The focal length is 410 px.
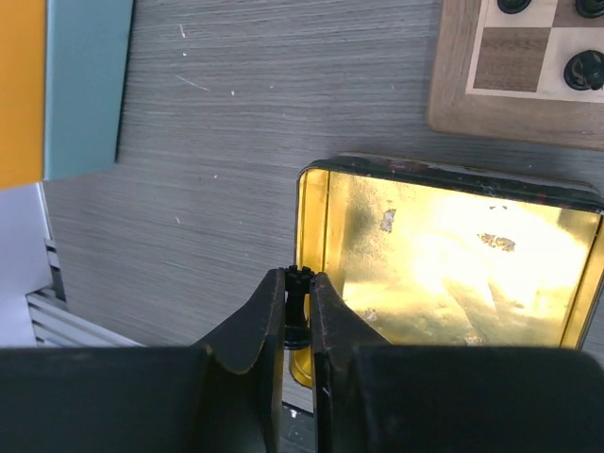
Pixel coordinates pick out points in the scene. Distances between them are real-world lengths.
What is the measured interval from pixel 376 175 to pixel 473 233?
8.4 cm

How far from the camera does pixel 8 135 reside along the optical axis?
30.5 centimetres

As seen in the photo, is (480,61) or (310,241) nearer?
(480,61)

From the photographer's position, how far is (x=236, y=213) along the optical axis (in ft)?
1.173

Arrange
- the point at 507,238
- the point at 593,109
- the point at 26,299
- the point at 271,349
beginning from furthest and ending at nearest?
the point at 26,299, the point at 507,238, the point at 593,109, the point at 271,349

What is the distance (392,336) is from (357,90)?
0.605 feet

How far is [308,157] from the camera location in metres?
0.308

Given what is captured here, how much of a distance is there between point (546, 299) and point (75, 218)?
0.478 metres

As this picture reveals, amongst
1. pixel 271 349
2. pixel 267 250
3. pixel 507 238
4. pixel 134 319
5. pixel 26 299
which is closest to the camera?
pixel 271 349

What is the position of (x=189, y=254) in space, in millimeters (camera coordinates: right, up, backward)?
(-111, -27, -401)

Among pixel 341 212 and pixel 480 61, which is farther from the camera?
pixel 341 212

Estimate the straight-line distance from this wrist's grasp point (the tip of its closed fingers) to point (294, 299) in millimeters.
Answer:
7

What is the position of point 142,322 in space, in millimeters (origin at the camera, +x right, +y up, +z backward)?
(-185, -112, -474)

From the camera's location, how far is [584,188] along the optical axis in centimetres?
21.9

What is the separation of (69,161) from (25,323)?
37.2 centimetres

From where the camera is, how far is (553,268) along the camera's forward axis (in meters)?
0.246

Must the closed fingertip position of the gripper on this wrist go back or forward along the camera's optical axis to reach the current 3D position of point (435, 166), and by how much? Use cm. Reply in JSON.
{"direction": "forward", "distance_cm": 10.6}

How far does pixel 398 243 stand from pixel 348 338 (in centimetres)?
21.4

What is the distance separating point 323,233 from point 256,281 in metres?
0.096

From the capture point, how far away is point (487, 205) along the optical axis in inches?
9.98

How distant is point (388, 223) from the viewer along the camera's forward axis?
11.37 inches

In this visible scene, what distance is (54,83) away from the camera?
31.4 centimetres

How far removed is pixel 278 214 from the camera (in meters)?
0.336

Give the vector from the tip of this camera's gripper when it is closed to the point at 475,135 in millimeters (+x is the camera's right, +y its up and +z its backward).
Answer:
(98, 70, -77)

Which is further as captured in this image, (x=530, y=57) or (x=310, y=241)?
(x=310, y=241)

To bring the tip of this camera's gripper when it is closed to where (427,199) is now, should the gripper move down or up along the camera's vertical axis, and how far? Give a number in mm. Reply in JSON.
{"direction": "up", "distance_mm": 38}

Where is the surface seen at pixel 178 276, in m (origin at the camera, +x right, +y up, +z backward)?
(-0.126, -0.052, -0.420)
